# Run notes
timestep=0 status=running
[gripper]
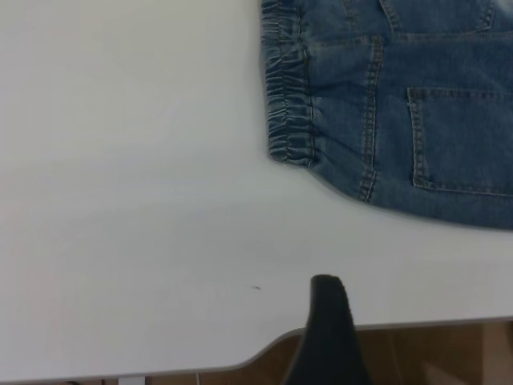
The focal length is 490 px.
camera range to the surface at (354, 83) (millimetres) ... 322
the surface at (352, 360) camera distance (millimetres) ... 88
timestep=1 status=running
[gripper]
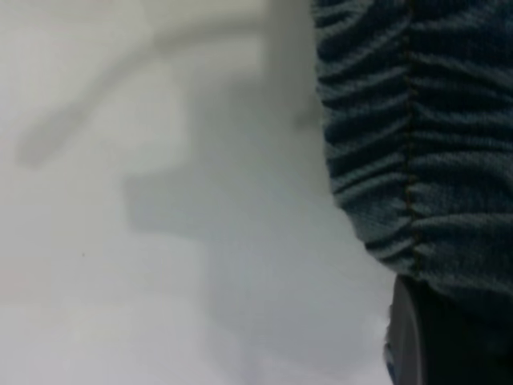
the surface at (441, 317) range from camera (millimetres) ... 104
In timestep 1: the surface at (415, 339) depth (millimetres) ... 109
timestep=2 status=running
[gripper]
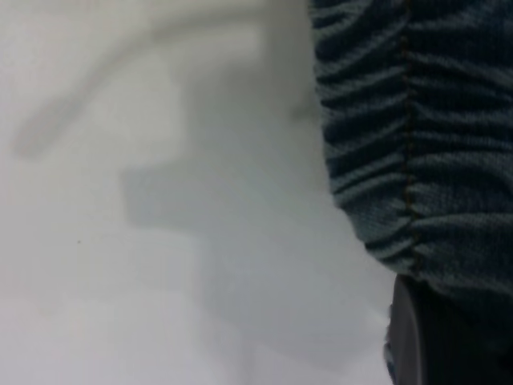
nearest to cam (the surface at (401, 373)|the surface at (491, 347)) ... surface at (491, 347)
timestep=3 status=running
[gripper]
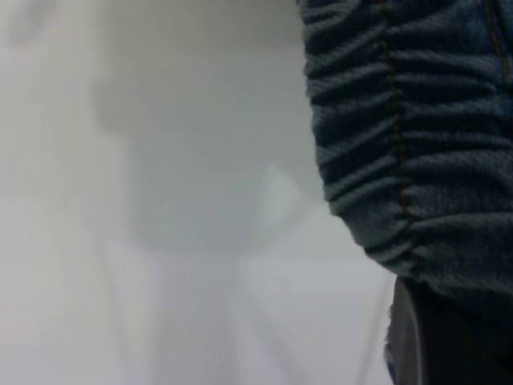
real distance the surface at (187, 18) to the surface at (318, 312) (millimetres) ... 224
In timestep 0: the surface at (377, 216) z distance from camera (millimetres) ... 297
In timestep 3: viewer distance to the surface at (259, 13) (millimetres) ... 293
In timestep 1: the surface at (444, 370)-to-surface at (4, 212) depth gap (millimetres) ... 169
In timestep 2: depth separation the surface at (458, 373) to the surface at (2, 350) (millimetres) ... 193
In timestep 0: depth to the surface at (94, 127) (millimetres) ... 324
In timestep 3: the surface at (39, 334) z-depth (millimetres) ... 351
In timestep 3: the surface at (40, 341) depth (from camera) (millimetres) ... 353
